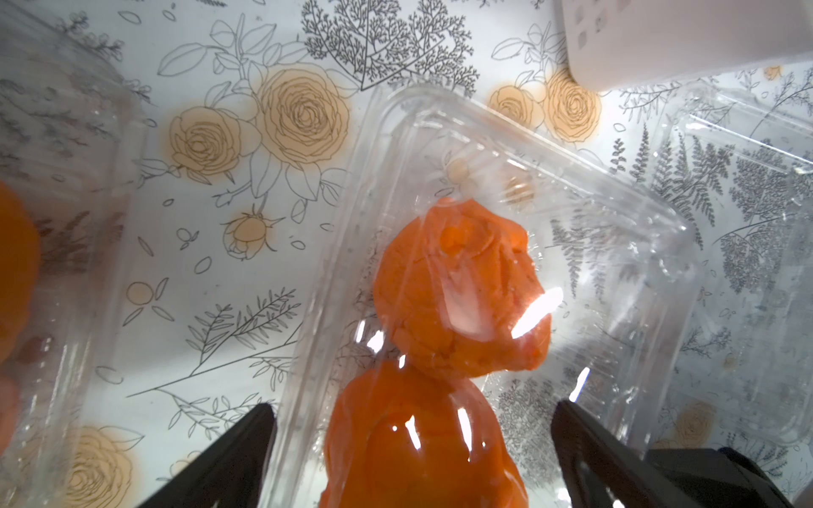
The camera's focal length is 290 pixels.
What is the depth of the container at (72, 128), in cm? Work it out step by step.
True size ~ 15.5 cm
Edges: (72, 42), (72, 462)
Size in the image = 462 - 42 = 420 px
Depth = focal length * true size / size in the image = 290 * 15.5 / 420 = 10.7 cm
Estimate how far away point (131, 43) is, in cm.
11.1
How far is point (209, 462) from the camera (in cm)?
6.8
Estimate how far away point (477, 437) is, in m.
0.098
